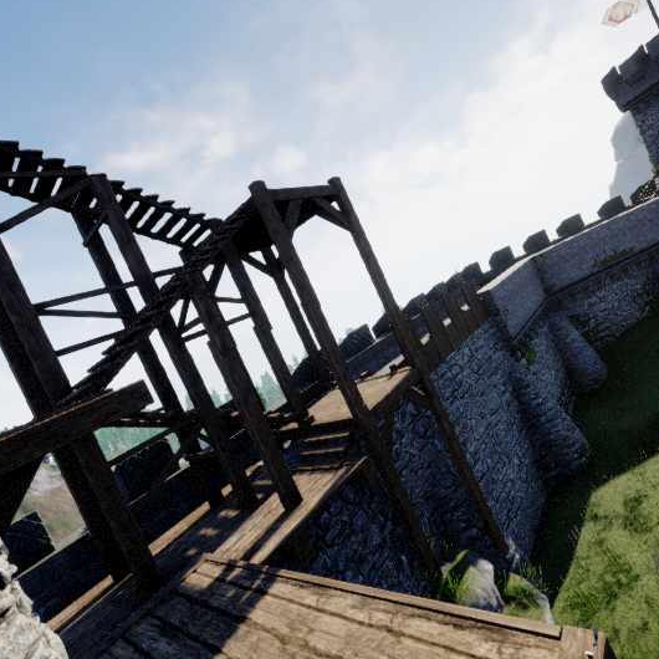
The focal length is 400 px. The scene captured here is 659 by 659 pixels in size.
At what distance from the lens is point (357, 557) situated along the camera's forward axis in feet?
27.4

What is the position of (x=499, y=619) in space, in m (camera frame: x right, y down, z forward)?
(1.54, 2.60, 3.63)

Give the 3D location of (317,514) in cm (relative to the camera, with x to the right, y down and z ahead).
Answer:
(-21, 374, 833)

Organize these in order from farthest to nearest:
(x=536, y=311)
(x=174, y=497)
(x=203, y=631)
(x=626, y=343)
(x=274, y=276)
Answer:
(x=626, y=343) → (x=536, y=311) → (x=274, y=276) → (x=174, y=497) → (x=203, y=631)

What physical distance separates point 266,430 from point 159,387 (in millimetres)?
3562

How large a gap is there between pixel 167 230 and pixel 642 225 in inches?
1109

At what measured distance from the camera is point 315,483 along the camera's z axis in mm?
8840

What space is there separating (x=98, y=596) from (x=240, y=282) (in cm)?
727

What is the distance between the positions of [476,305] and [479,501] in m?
9.14

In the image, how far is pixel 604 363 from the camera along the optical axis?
23.8 meters

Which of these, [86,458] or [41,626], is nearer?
[41,626]

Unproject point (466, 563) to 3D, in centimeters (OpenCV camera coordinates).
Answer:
(350, 590, 1019)

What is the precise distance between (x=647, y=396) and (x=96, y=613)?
74.0 ft

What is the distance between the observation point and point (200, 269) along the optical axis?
814cm

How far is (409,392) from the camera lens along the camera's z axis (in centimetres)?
1101

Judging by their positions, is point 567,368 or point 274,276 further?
point 567,368

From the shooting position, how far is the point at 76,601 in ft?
28.8

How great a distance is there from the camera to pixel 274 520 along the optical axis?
26.4 feet

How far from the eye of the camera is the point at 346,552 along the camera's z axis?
8.20 m

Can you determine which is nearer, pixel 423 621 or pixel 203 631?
pixel 423 621

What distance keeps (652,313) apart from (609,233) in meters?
6.04

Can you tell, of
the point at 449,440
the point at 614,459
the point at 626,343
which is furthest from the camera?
the point at 626,343

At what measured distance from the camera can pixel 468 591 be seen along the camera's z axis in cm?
913
